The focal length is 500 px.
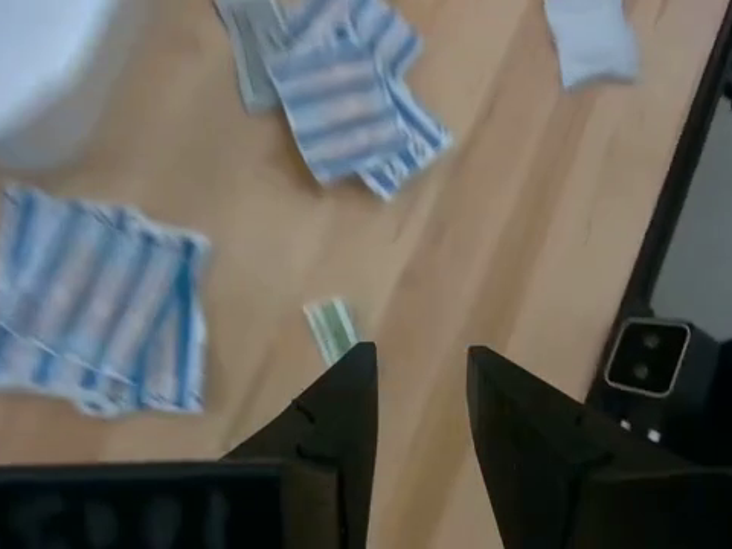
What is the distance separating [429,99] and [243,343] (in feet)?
0.54

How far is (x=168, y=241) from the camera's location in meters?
0.23

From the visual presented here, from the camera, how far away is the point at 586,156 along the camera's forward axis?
304 millimetres

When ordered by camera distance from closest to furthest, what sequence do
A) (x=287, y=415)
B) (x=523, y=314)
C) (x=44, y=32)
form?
(x=287, y=415) → (x=44, y=32) → (x=523, y=314)

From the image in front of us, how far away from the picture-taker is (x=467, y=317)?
0.27 m

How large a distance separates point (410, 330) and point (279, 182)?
10.2 centimetres

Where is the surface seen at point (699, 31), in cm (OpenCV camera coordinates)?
(23.5, -17.1, 33.9)

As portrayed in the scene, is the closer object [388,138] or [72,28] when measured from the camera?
[72,28]

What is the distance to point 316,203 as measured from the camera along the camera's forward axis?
25.2 cm

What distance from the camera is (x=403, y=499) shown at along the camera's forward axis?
0.26 metres

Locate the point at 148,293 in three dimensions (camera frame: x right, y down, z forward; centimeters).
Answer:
(-9.7, 0.9, 22.3)

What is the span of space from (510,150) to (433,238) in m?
0.07

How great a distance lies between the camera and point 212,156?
23.8 centimetres

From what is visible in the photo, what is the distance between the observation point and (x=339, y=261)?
254 millimetres

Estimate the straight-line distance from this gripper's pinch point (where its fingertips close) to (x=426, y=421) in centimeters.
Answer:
16.7

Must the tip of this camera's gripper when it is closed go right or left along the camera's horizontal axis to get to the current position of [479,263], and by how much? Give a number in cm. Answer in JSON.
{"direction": "right", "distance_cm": 5.1}

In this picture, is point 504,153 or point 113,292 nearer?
point 113,292

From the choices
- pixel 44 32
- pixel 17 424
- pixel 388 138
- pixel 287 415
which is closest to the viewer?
pixel 287 415

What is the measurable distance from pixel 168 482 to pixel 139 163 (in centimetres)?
22.2

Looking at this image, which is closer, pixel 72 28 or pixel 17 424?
pixel 72 28

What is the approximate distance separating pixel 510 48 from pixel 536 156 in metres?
0.07

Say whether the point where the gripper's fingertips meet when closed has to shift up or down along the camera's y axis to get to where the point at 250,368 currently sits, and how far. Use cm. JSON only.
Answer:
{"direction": "down", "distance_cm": 2.5}

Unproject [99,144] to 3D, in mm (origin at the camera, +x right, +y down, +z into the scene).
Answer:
(-119, -58, 224)

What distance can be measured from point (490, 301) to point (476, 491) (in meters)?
0.11

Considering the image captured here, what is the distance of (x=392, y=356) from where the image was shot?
260mm

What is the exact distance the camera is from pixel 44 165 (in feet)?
0.70

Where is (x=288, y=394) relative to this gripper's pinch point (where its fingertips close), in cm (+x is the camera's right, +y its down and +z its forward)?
(-5.1, 3.9, 13.5)
